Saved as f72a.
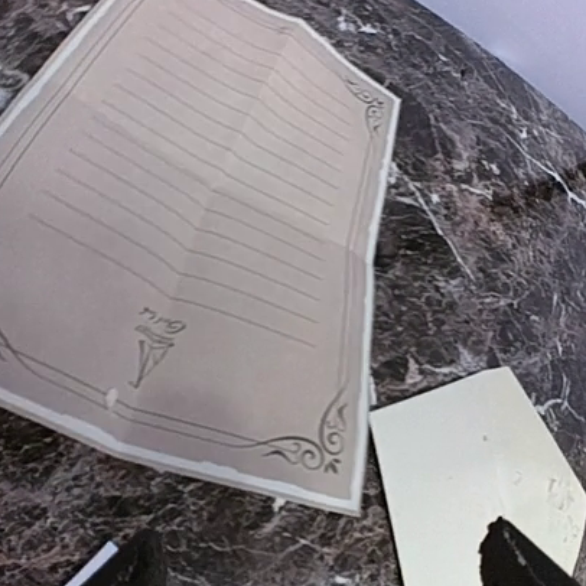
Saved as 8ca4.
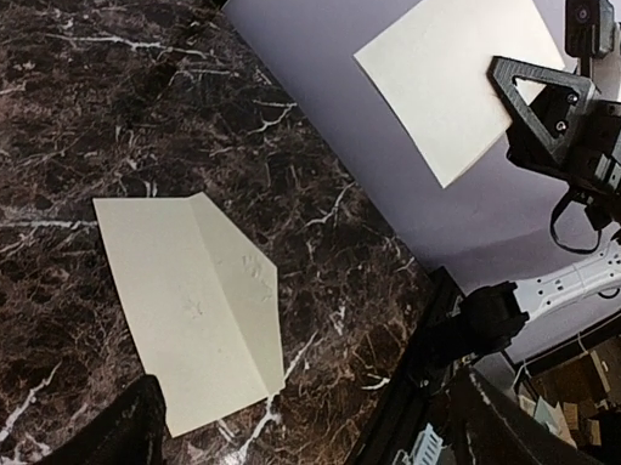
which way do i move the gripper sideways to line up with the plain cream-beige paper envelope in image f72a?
Right
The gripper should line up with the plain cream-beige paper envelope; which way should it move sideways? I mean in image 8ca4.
Left
